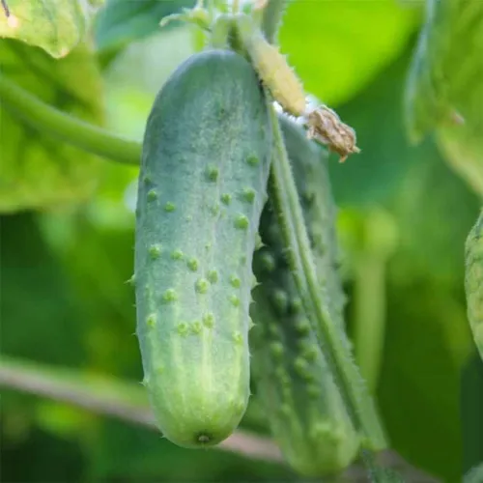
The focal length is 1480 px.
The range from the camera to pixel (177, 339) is three hundred ninety-one millimetres.
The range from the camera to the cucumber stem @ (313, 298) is four hundred thirty-six millimetres.
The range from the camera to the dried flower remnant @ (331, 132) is four hundred twenty-six millimetres.
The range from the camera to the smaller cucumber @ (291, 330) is four hundred seventy-eight millimetres.
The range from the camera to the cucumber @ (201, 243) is four hundred eight millimetres.
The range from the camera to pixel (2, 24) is four hundred thirty-two millimetres.
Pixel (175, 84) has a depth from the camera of four hundred thirty-five millimetres.
